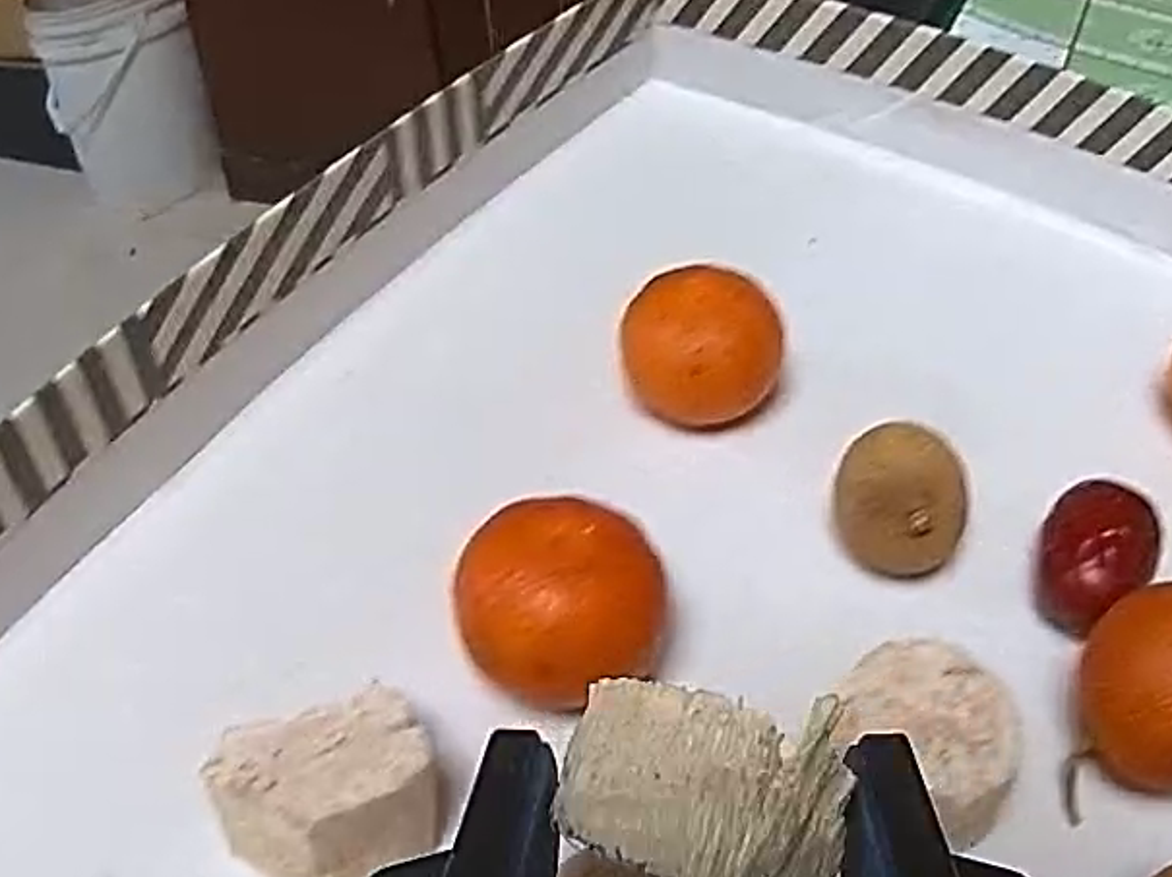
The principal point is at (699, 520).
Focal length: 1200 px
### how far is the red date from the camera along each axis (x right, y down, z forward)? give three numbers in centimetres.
(6.6, 1.0, 18.9)

